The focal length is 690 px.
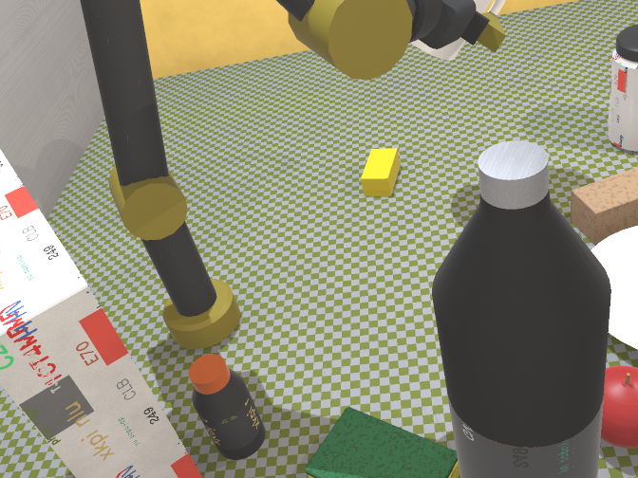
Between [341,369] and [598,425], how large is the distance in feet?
0.941

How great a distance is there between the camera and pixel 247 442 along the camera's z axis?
57.4 centimetres

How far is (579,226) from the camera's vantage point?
2.304ft

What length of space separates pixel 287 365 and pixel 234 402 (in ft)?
0.370

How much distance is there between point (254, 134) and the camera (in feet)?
3.300

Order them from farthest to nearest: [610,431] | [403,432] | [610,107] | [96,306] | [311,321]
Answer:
[610,107]
[311,321]
[403,432]
[610,431]
[96,306]

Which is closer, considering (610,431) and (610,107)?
(610,431)

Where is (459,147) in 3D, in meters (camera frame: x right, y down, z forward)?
(0.177, -0.116, 0.868)

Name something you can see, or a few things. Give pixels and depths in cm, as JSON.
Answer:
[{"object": "bottle", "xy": [226, 408], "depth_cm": 54.3}, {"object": "block", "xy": [381, 172], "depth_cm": 81.7}]

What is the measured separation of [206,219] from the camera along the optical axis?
86.6cm

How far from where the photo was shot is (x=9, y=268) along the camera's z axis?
1.157 ft

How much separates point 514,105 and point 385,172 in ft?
0.752

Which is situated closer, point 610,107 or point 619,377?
point 619,377

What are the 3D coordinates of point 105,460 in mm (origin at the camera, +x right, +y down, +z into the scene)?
(-118, 123, 383)

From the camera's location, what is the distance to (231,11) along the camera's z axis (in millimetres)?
1152

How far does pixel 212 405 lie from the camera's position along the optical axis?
54.2 centimetres

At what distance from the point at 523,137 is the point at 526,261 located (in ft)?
1.919

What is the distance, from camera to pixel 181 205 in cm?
59.9
